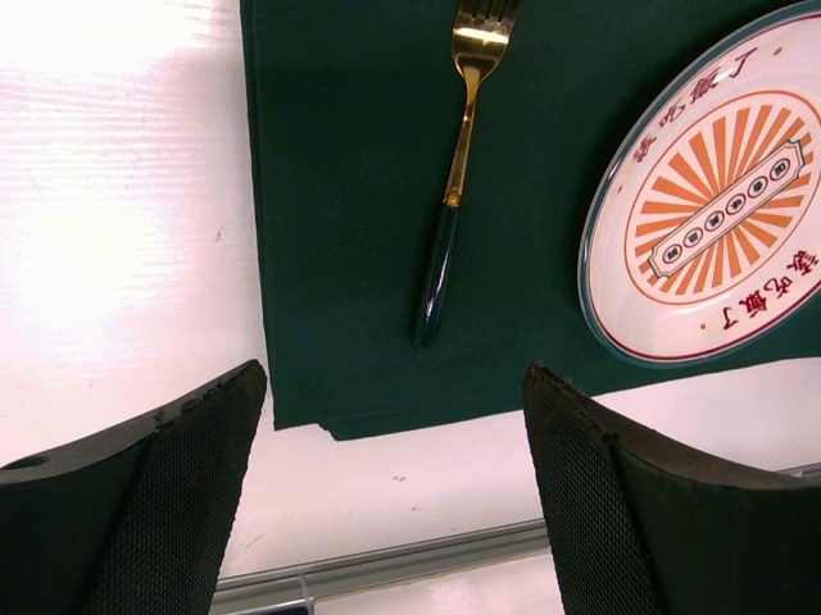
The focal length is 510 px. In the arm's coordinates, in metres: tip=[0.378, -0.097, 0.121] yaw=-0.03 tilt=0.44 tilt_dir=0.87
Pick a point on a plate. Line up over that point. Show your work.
Plate: pixel (699, 256)
Going straight down, the gripper lands at: (337, 239)
Gap right in the picture: about 0.210 m
Gap up in the picture: about -0.033 m
Picture right, in the arm's axes = (cos(yaw), sin(yaw)) = (cos(-0.03), sin(-0.03)) = (1.000, -0.030)
Picture up, in the arm's axes = (-sin(yaw), cos(yaw)) = (0.030, 1.000)
Move = gap right * picture right + gap up * picture up = 0.210 * (1.000, -0.030) + (-0.033) * (0.030, 1.000) = (0.209, -0.039) m
New position = tip + move = (0.378, -0.097) + (0.209, -0.039) = (0.587, -0.136) m
Distance to move = sqrt(0.209^2 + (-0.039)^2) = 0.213 m
Lined up to begin with (within 0.02 m)? 0.213 >= 0.02, so no
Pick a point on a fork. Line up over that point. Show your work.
Fork: pixel (482, 26)
Going straight down, the gripper lands at: (337, 239)
Gap right in the picture: about 0.061 m
Gap up in the picture: about 0.086 m
Picture right, in the arm's axes = (cos(yaw), sin(yaw)) = (cos(-0.03), sin(-0.03)) = (1.000, -0.030)
Picture up, in the arm's axes = (-sin(yaw), cos(yaw)) = (0.030, 1.000)
Move = gap right * picture right + gap up * picture up = 0.061 * (1.000, -0.030) + 0.086 * (0.030, 1.000) = (0.064, 0.084) m
New position = tip + move = (0.378, -0.097) + (0.064, 0.084) = (0.442, -0.013) m
Distance to move = sqrt(0.064^2 + 0.084^2) = 0.106 m
Lined up to begin with (within 0.02 m)? 0.106 >= 0.02, so no
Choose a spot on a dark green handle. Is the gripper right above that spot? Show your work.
Dark green handle: pixel (431, 300)
Going straight down, the gripper lands at: (337, 239)
Gap right in the picture: about 0.045 m
Gap up in the picture: about -0.037 m
Picture right, in the arm's axes = (cos(yaw), sin(yaw)) = (cos(-0.03), sin(-0.03)) = (1.000, -0.030)
Picture up, in the arm's axes = (-sin(yaw), cos(yaw)) = (0.030, 1.000)
Move = gap right * picture right + gap up * picture up = 0.045 * (1.000, -0.030) + (-0.037) * (0.030, 1.000) = (0.044, -0.038) m
New position = tip + move = (0.378, -0.097) + (0.044, -0.038) = (0.422, -0.135) m
Distance to move = sqrt(0.044^2 + (-0.038)^2) = 0.058 m
Lined up (within 0.02 m)? 0.058 >= 0.02, so no
